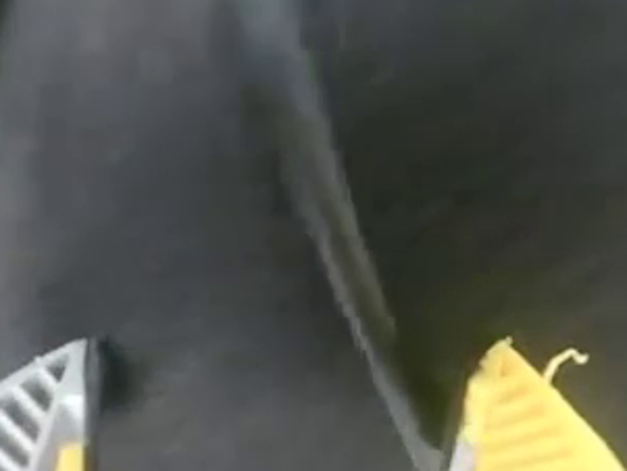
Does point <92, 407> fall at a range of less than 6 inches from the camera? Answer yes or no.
Yes.
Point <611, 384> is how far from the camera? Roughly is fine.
5 inches from the camera.
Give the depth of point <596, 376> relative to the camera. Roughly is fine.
About 5 inches from the camera.
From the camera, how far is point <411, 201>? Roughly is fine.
About 5 inches.
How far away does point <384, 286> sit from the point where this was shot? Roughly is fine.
5 inches.
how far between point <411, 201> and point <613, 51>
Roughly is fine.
~1 inch
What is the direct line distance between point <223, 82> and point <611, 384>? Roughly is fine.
Around 3 inches.
